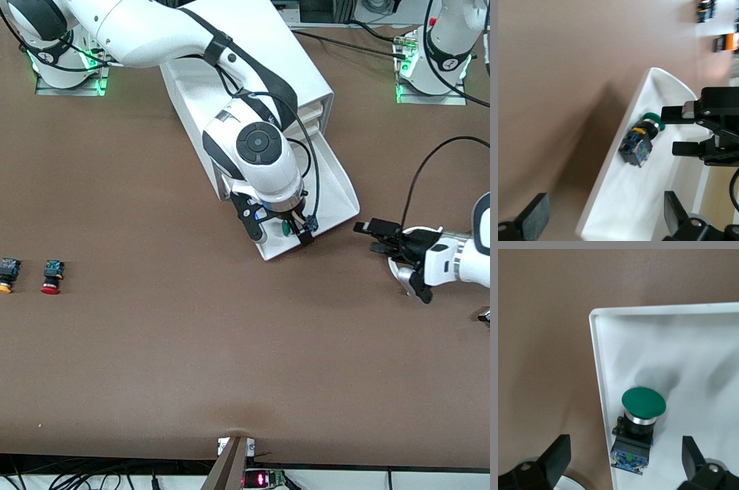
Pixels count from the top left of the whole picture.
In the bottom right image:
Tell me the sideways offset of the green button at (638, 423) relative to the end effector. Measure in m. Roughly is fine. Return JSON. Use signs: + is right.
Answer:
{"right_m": 0.01}
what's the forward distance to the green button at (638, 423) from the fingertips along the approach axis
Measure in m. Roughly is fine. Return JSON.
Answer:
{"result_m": 0.02}
